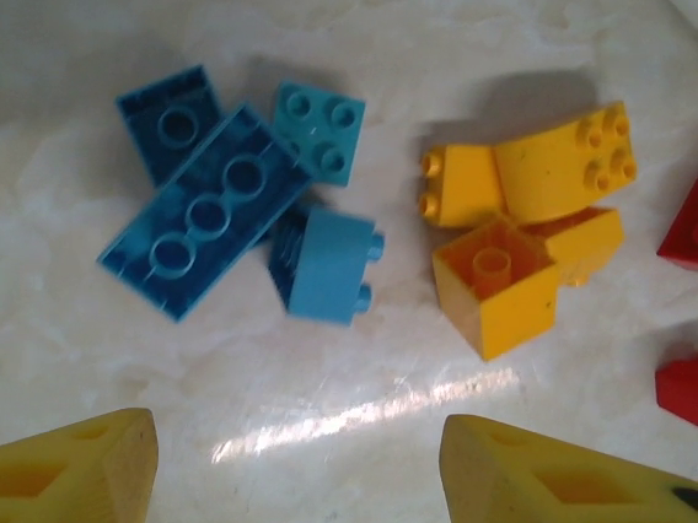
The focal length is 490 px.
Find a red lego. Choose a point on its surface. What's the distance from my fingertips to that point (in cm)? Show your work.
Where the fingertips would meet: at (300, 435), depth ~ 9.4 cm
Red lego: at (677, 377), depth ~ 22.4 cm
Ahead = object depth - fingertip depth = 22.4 - 9.4 = 13.0 cm
Right of the fingertips ~ 17.8 cm
Down from the fingertips ~ 2.1 cm
Distance = sqrt(ahead**2 + right**2 + down**2) = sqrt(13.0**2 + 17.8**2 + 2.1**2) = 22.1 cm
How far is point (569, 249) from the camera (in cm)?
18.0
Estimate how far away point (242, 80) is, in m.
0.183
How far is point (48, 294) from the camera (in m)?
0.187
